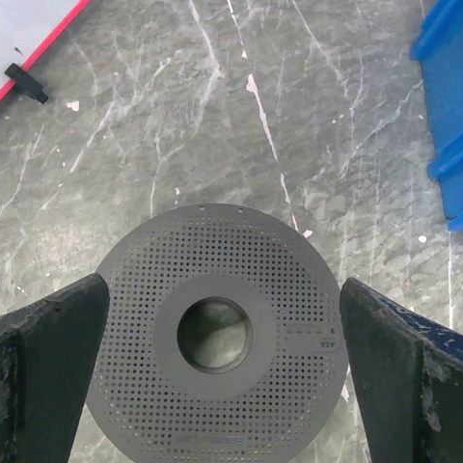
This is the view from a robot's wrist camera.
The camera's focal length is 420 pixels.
### Is the spool at x=214, y=272 at a distance of less than 24 centimetres from the tips of the gripper fingers?
yes

